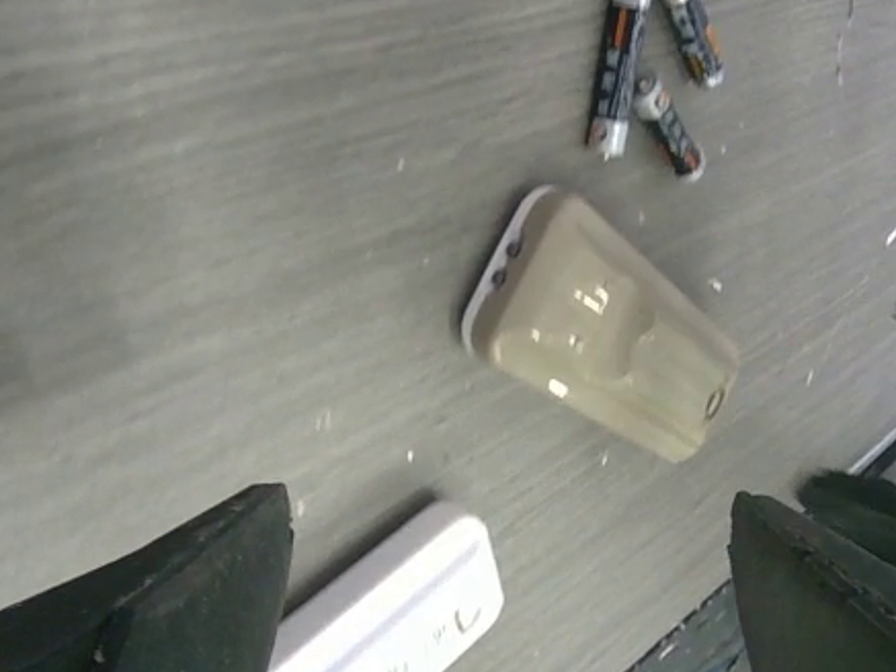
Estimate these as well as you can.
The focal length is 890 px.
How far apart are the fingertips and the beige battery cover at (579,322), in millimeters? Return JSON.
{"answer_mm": 104}
